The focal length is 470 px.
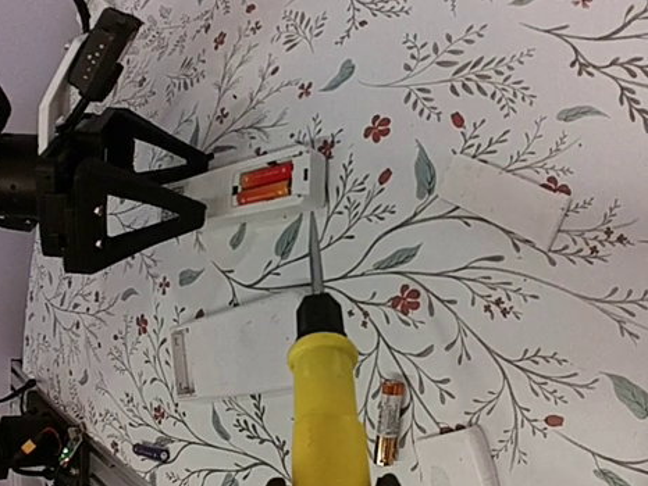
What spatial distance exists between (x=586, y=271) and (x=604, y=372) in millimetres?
43

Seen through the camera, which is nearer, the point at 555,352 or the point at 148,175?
the point at 555,352

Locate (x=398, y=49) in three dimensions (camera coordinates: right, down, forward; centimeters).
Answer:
(4.3, -11.2, 25.7)

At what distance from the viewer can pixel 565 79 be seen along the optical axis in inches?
7.67

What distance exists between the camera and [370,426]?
0.231 m

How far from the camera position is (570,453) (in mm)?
169

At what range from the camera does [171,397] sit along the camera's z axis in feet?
1.109

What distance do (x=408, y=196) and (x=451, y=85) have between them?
0.063 meters

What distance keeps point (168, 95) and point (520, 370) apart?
1.211 ft

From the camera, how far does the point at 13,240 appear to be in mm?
620

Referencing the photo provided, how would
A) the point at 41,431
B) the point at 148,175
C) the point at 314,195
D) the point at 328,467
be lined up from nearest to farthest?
the point at 328,467
the point at 314,195
the point at 148,175
the point at 41,431

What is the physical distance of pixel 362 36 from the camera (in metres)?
0.275

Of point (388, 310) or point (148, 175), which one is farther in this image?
point (148, 175)

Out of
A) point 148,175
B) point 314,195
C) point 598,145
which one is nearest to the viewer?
point 598,145

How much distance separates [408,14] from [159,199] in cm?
18.0

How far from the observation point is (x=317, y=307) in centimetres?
13.2

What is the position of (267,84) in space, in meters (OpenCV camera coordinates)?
(-0.040, -0.113, 0.323)

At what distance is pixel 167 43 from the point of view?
0.433 meters

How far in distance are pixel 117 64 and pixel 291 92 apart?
0.377 feet

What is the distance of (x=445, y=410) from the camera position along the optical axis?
0.209 meters

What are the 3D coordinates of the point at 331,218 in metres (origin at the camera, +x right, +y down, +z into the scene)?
(0.004, -0.014, 0.269)

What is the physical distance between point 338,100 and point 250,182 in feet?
0.238
